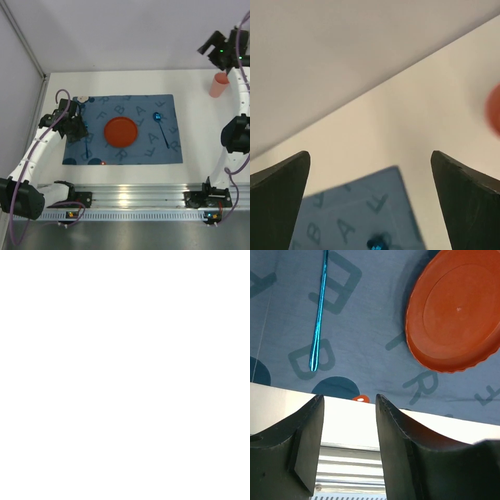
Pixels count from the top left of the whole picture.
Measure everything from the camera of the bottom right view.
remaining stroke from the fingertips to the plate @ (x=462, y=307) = 162mm
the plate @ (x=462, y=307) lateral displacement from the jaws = 150mm to the right
